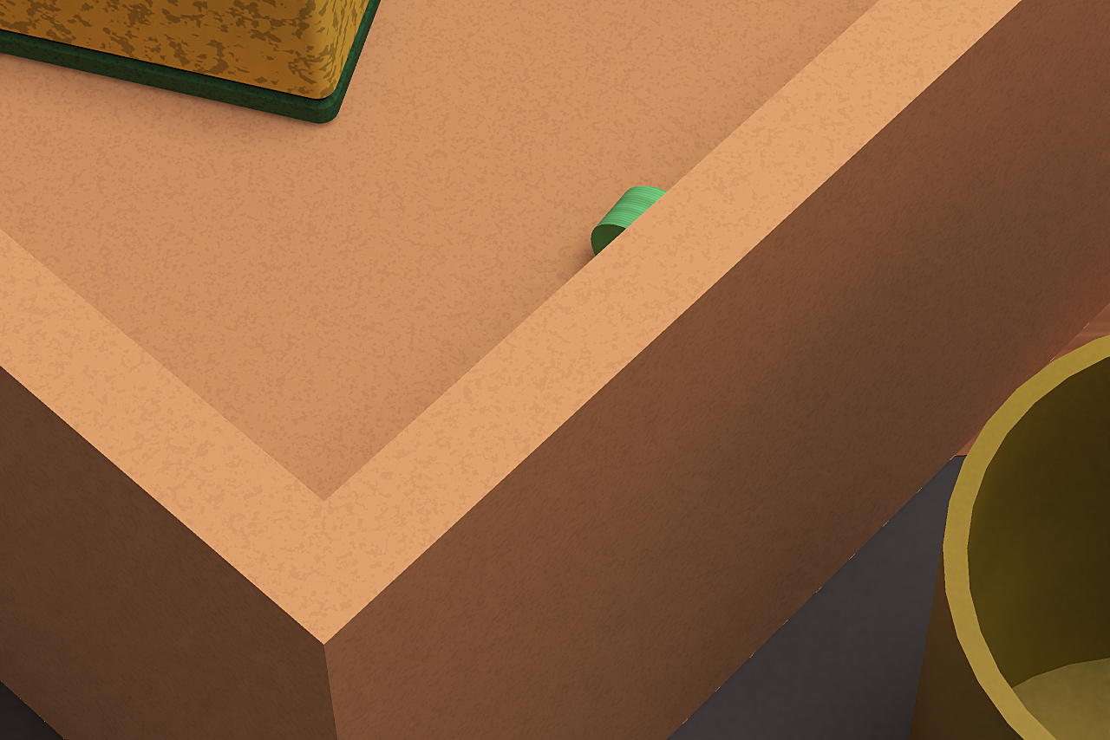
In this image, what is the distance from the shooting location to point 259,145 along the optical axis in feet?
1.962

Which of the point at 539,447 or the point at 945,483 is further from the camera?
the point at 945,483

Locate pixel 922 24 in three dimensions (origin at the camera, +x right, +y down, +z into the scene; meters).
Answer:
(0.047, -0.044, 0.464)

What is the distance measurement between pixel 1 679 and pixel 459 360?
88 millimetres

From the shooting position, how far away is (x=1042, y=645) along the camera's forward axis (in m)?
0.537

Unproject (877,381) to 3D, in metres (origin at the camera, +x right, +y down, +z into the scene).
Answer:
(0.046, 0.002, 0.517)

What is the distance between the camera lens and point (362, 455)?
56.7 cm

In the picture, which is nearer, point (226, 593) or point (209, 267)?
point (226, 593)

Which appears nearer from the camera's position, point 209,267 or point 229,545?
point 229,545

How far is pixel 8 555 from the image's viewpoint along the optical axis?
497 mm

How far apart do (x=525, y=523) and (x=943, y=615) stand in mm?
54

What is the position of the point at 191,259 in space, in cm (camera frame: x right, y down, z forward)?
(-5.9, -1.8, 58.6)

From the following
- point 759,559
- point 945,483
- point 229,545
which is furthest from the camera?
point 945,483

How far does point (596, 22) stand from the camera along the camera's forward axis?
61.0cm

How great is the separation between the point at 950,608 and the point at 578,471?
4.9 centimetres

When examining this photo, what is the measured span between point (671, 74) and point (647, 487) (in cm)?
14.9

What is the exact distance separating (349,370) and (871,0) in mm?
112

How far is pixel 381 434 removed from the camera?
0.569m

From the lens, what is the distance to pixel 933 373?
53.5 cm

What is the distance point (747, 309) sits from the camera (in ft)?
1.504

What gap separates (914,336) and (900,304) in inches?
0.57

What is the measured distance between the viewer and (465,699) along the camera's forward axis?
18.38 inches

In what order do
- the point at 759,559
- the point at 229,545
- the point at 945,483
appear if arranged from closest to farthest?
1. the point at 229,545
2. the point at 759,559
3. the point at 945,483
